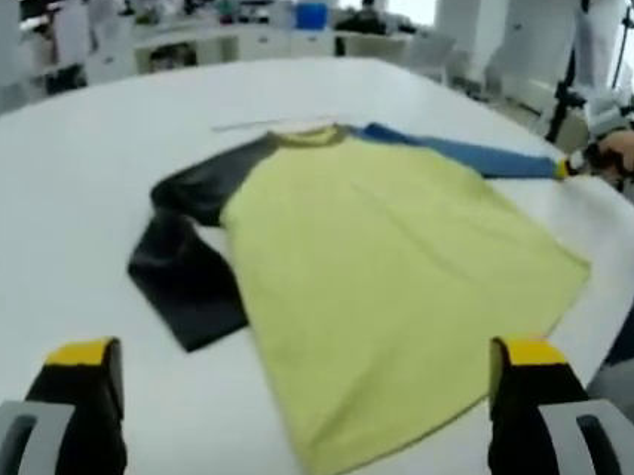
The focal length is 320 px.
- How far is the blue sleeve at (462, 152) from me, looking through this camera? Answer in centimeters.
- Looks like 48.5 centimeters.
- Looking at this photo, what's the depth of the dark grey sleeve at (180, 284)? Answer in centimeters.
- The depth is 24.0 centimeters.
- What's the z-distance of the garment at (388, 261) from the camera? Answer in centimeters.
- Close to 28.2 centimeters.
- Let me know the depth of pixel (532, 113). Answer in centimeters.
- Maybe 352.7 centimeters.
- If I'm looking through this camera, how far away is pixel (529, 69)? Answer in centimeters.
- Roughly 331.9 centimeters from the viewpoint.
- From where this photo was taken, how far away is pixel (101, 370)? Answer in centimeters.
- Approximately 6.6 centimeters.
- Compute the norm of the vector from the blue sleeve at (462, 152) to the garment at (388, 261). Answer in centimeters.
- Looks like 32.0 centimeters.
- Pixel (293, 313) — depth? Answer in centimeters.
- Pixel (293, 313) sits about 23.5 centimeters away.
